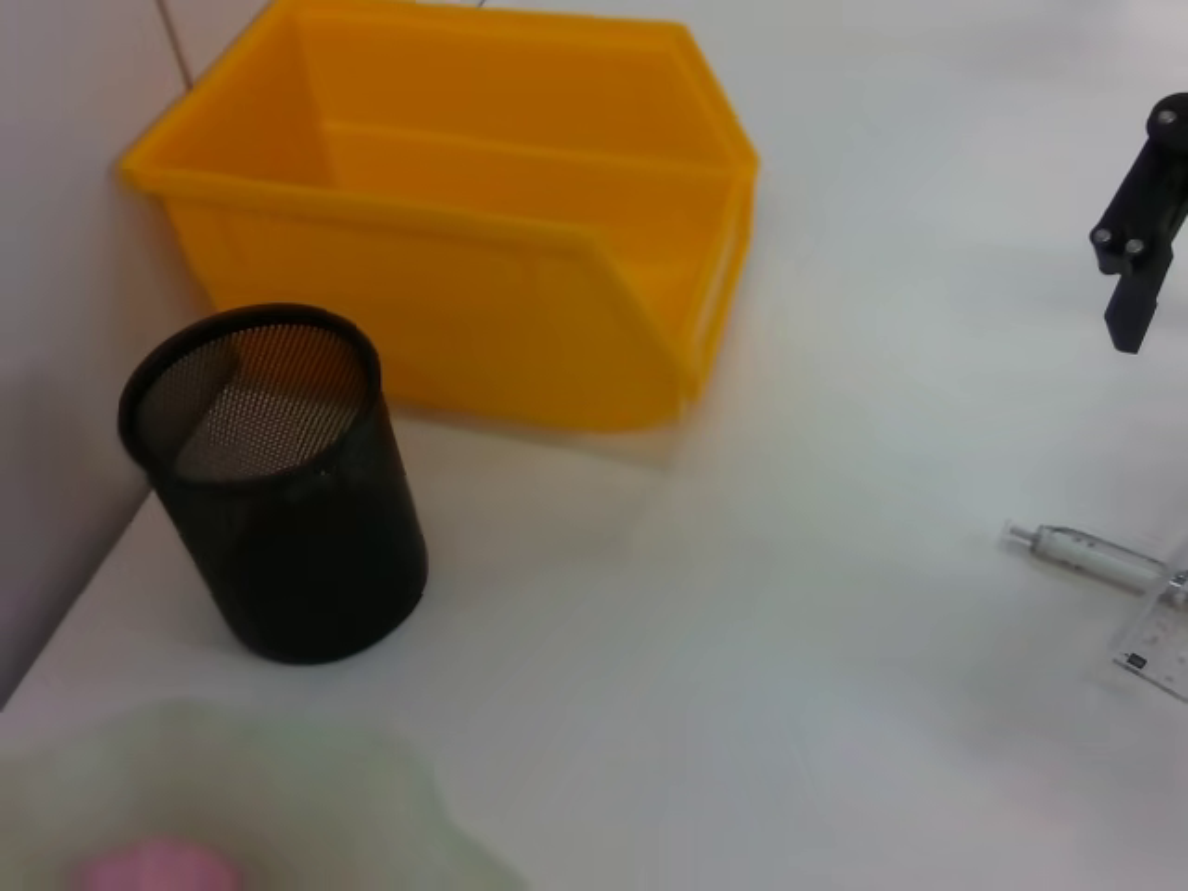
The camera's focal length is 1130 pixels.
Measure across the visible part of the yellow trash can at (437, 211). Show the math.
Real size ≈ 25.3 cm
Endpoints: (139, 188), (748, 236)
Size in the image = √((748 - 139)² + (236 - 188)²) = 611 px
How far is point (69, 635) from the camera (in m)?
0.427
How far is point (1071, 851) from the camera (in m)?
0.349
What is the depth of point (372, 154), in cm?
54.5
